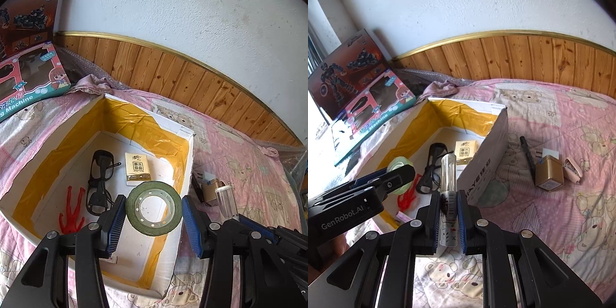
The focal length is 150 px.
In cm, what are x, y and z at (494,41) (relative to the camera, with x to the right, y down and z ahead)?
(13.8, -42.4, 42.2)

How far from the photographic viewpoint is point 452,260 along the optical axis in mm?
223

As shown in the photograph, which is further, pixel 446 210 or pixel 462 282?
pixel 462 282

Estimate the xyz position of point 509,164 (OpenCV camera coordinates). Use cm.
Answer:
(11.1, 2.4, 32.5)

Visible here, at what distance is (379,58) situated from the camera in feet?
1.831

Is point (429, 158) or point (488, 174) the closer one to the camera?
point (488, 174)

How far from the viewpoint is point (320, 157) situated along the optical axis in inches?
23.18

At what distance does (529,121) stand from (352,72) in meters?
0.835

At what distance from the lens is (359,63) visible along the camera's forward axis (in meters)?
0.510

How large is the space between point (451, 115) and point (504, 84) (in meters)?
0.306

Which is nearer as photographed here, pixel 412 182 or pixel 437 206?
pixel 437 206

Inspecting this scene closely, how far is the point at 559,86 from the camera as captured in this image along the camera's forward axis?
1.439ft

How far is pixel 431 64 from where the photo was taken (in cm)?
60.2

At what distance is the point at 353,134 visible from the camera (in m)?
0.513

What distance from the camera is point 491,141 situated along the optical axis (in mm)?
243

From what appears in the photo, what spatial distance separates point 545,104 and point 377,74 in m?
0.783

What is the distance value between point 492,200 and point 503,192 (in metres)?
0.029

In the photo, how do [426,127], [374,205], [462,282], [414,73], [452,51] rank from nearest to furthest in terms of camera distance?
[374,205] < [462,282] < [426,127] < [452,51] < [414,73]

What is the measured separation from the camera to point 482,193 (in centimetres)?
28.9

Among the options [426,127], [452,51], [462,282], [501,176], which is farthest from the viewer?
[452,51]

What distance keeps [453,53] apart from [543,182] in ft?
1.940

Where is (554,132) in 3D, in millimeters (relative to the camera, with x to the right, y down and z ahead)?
(258, -59, 344)

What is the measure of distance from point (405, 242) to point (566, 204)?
302 millimetres
